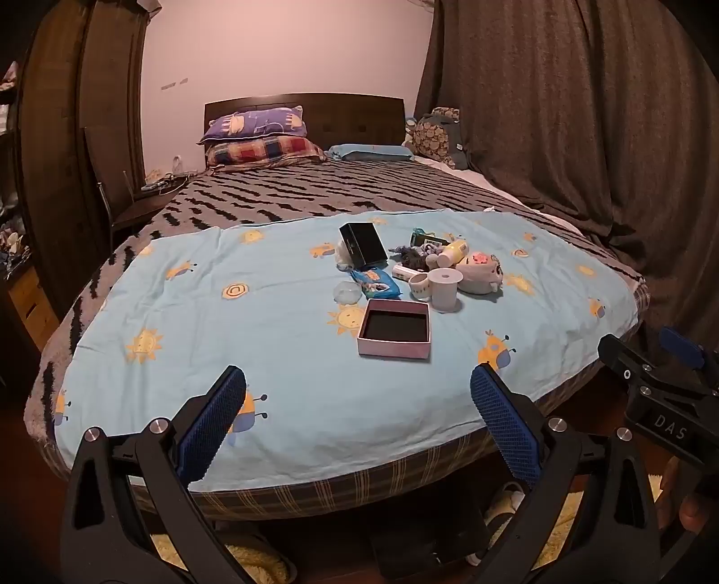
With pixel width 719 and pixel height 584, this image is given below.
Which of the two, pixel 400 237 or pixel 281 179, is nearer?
pixel 400 237

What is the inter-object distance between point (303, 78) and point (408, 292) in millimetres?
1948

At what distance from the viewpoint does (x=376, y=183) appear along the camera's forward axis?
103.3cm

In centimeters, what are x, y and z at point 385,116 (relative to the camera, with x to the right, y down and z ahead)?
(19.2, -132.1, 181.0)

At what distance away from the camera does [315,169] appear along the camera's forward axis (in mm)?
1321

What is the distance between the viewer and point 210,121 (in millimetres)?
1426

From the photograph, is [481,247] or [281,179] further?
[281,179]

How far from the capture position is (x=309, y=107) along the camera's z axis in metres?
1.62

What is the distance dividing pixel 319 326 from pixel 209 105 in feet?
6.44

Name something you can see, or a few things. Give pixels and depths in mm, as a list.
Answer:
- blue sheet (279, 395): 251 mm
- bed (342, 489): 228 mm

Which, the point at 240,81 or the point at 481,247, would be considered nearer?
the point at 481,247

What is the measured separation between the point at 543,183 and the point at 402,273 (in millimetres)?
1129

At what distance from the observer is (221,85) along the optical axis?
4.470ft

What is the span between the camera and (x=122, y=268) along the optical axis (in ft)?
1.42

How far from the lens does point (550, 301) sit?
0.38m

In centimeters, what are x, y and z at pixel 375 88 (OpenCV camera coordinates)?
(11.4, -154.2, 170.8)

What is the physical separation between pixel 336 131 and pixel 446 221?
4.897ft

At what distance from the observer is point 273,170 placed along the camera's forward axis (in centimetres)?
135.0
